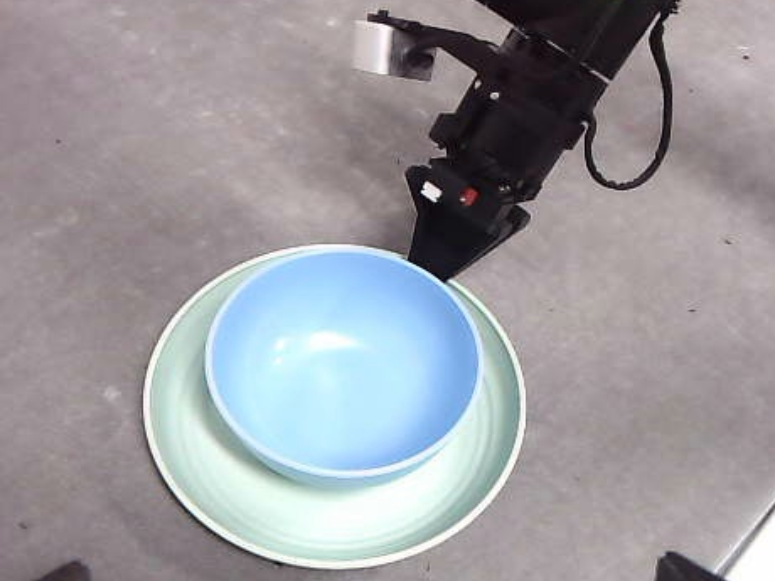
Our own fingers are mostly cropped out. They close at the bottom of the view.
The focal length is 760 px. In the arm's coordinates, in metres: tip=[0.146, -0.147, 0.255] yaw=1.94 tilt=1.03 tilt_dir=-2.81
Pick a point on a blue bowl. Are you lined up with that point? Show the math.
Blue bowl: at (342, 352)
Where the gripper would land, going straight down: below the picture
Offset right in the picture ≈ -0.008 m
Offset up in the picture ≈ 0.241 m
Picture right, in the arm's axes = (cos(yaw), sin(yaw)) = (cos(1.94), sin(1.94)) = (-0.361, 0.933)
Picture up, in the arm's axes = (-sin(yaw), cos(yaw)) = (-0.933, -0.361)
Move = offset right * picture right + offset up * picture up = -0.008 * (-0.361, 0.933) + 0.241 * (-0.933, -0.361) = (-0.222, -0.094) m
New position = tip + move = (0.146, -0.147) + (-0.222, -0.094) = (-0.076, -0.241) m
Distance to move = sqrt((-0.222)^2 + (-0.094)^2) = 0.241 m
Lined up (within 0.02 m)? 0.241 >= 0.02, so no
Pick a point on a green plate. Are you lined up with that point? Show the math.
Green plate: at (287, 521)
Where the gripper would land, going straight down: below the picture
Offset right in the picture ≈ -0.032 m
Offset up in the picture ≈ 0.136 m
Picture right, in the arm's axes = (cos(yaw), sin(yaw)) = (cos(1.94), sin(1.94)) = (-0.361, 0.933)
Picture up, in the arm's axes = (-sin(yaw), cos(yaw)) = (-0.933, -0.361)
Move = offset right * picture right + offset up * picture up = -0.032 * (-0.361, 0.933) + 0.136 * (-0.933, -0.361) = (-0.115, -0.079) m
New position = tip + move = (0.146, -0.147) + (-0.115, -0.079) = (0.031, -0.226) m
Distance to move = sqrt((-0.115)^2 + (-0.079)^2) = 0.140 m
Lined up (within 0.02 m)? 0.140 >= 0.02, so no
